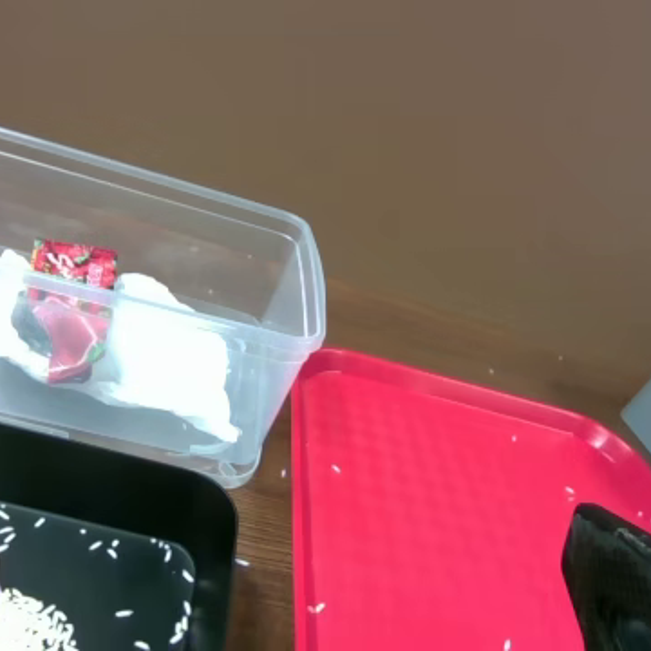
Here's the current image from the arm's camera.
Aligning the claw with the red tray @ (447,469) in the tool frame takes 11.2 cm to the right and 19.3 cm down.
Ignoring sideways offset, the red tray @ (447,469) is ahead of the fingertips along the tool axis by 24.9 cm.
